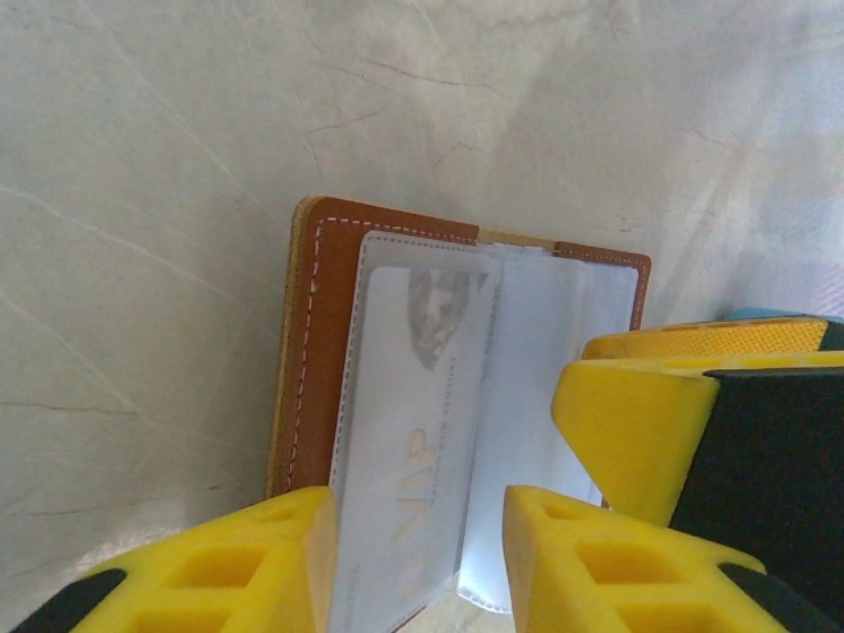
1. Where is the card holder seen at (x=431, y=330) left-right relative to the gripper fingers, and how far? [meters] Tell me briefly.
0.003 meters right, roughly.
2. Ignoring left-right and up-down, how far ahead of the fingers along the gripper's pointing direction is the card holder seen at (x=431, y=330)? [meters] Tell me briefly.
That'd be 0.032 meters.
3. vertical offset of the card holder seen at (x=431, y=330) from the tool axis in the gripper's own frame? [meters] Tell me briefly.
Moving 0.020 meters up aligns it.
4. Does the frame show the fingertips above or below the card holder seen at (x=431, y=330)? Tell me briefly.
In the frame, the fingertips are below the card holder seen at (x=431, y=330).
